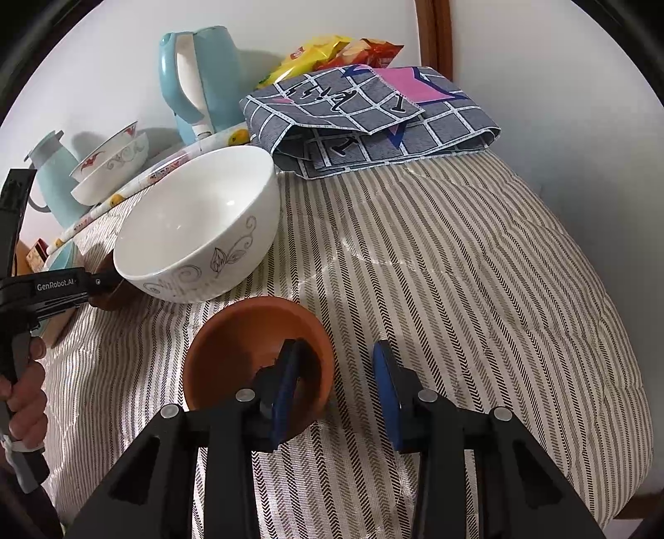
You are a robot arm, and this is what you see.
Operator: Need the farther of the surface at column 135, row 175 and the surface at column 477, row 183 from the camera.
Options: the surface at column 135, row 175 | the surface at column 477, row 183
Robot: the surface at column 135, row 175
Operator: Quick one: depth of the surface at column 244, row 263?
Options: 13.0 cm | 27.0 cm
Robot: 13.0 cm
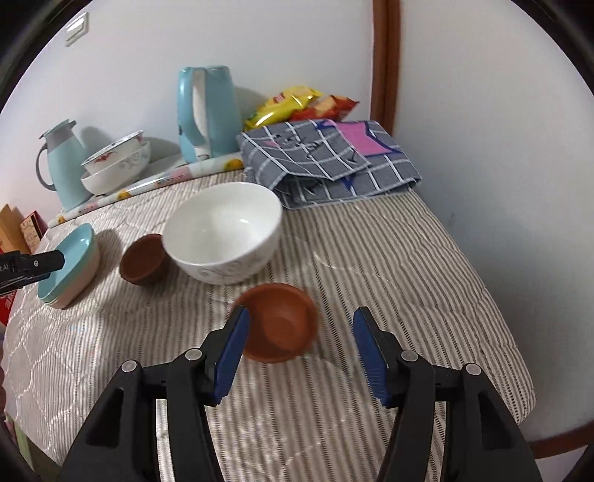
Operator: Need the farther of the surface at column 338, row 65 and the surface at column 143, row 297 from the camera.
Options: the surface at column 143, row 297 | the surface at column 338, row 65
Robot: the surface at column 338, row 65
Operator: Quick one: depth of the surface at column 422, row 287?
Options: 13.0 cm | 7.7 cm | 21.9 cm | 4.6 cm
Robot: 21.9 cm
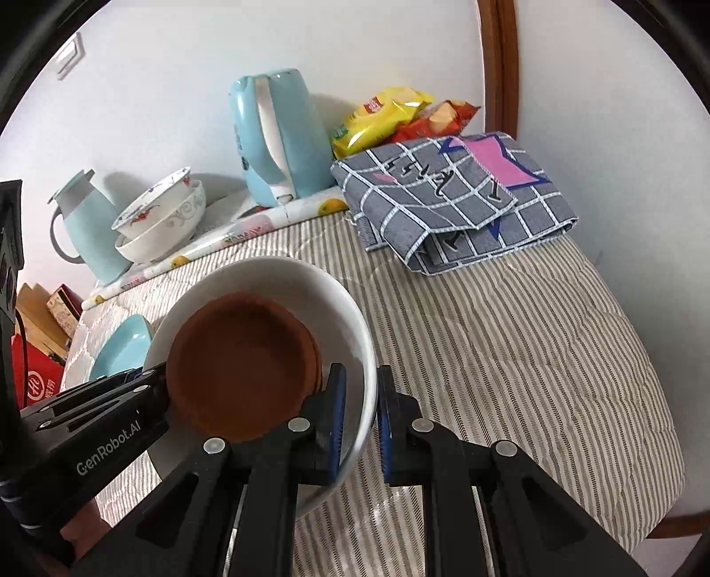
Operator: Need the farther of the surface at column 550, row 326 and the surface at column 168, row 462 from the camera.
Options: the surface at column 550, row 326 | the surface at column 168, row 462
Robot: the surface at column 550, row 326
Operator: Quick one: depth of the surface at column 275, row 241?
Options: 34.6 cm | 72.9 cm
Robot: 34.6 cm
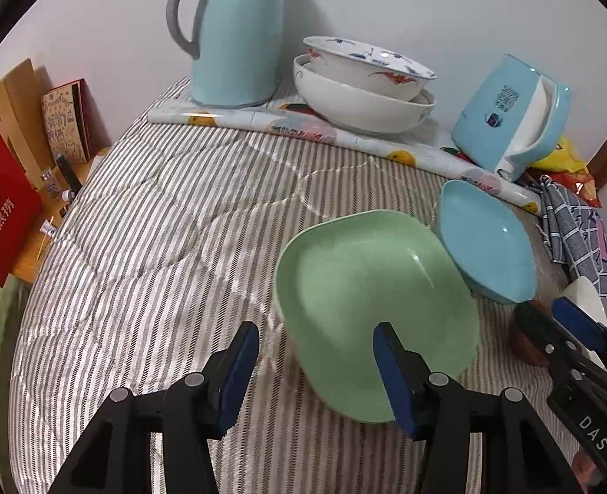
Operator: Need the farther of the surface at column 216, row 54 and the surface at column 139, row 108 from the camera.
Options: the surface at column 139, row 108 | the surface at column 216, row 54
Robot: the surface at column 139, row 108
Operator: Quick one: depth of the surface at column 466, row 251?
Options: 16.7 cm | 24.7 cm
Robot: 24.7 cm
